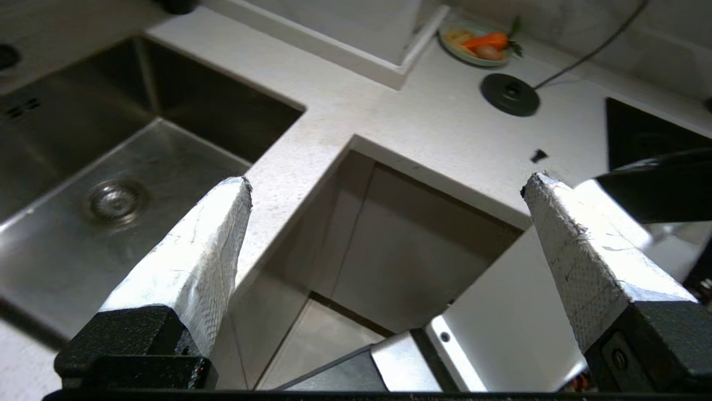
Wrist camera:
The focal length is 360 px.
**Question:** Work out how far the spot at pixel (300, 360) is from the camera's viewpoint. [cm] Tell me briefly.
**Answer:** About 124.2 cm from the camera.

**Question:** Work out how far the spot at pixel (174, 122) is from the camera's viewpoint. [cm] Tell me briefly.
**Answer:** About 85.4 cm from the camera.

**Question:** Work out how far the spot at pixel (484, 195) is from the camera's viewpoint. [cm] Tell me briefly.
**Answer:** About 63.0 cm from the camera.

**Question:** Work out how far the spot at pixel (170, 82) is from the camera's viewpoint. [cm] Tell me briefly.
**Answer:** About 77.0 cm from the camera.

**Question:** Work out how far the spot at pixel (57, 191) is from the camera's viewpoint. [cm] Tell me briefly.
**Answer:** About 70.2 cm from the camera.

